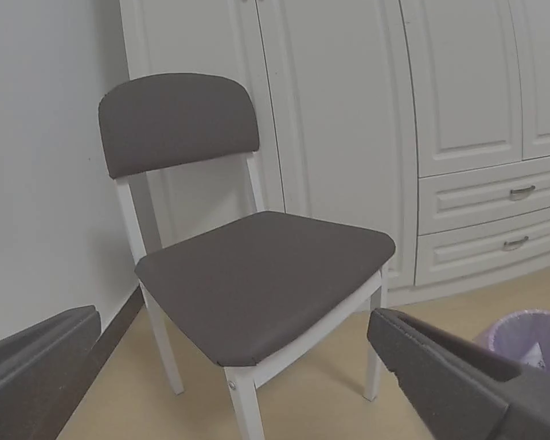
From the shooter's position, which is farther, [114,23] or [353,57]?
[114,23]

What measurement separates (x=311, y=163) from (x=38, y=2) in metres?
0.932

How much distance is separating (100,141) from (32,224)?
41.6cm

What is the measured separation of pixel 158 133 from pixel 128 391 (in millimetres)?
711

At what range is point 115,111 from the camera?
1.624 feet

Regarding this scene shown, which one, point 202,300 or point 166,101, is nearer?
point 202,300

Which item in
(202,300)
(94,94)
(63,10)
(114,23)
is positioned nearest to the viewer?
(202,300)

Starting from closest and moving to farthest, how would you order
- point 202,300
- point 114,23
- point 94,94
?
point 202,300 → point 94,94 → point 114,23

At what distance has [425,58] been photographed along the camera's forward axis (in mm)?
713

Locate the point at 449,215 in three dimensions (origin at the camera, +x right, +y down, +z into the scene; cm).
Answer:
(54.3, 0.1, 87.7)

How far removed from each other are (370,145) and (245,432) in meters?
0.718

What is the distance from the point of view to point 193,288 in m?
0.445

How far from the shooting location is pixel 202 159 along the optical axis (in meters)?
0.642

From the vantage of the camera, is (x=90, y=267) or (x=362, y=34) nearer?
(x=362, y=34)

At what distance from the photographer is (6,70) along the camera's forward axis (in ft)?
1.552

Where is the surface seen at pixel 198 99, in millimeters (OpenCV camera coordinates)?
(-169, -268, 614)

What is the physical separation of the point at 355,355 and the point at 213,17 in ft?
3.347

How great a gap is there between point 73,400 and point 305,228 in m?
0.769

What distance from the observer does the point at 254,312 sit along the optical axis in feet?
1.258

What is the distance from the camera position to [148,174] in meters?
0.821

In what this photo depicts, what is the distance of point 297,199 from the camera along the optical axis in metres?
0.854

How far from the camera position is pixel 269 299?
40.8 cm

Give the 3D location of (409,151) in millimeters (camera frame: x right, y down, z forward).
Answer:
(386, -182, 807)
